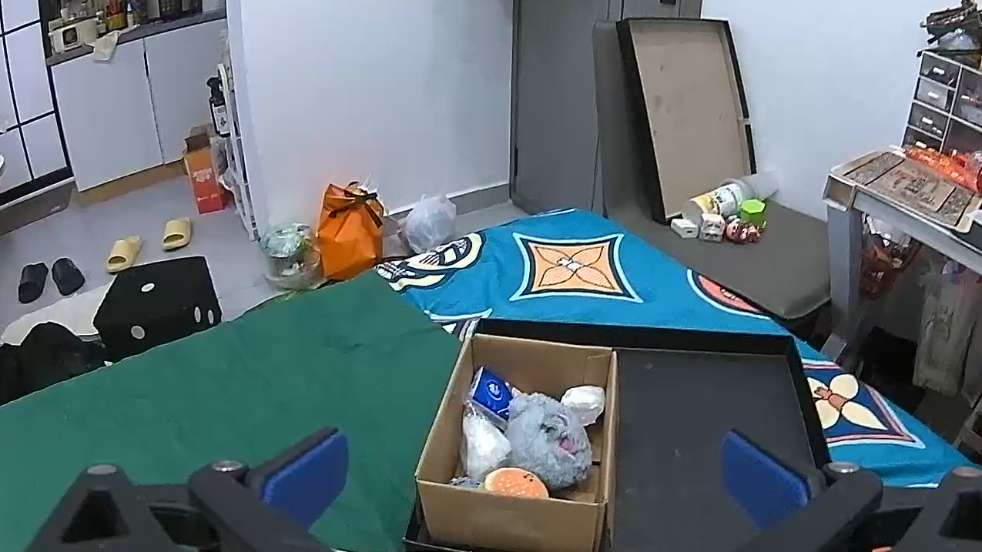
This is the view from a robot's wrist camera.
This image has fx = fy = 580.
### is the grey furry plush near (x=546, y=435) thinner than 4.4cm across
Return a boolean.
False

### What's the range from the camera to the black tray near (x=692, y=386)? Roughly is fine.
Relative to the camera, the black tray near (x=692, y=386) sits at a depth of 27in.

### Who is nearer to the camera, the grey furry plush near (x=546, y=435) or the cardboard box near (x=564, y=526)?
In this photo, of the grey furry plush near (x=546, y=435) and the cardboard box near (x=564, y=526), the one closer to the camera is the cardboard box.

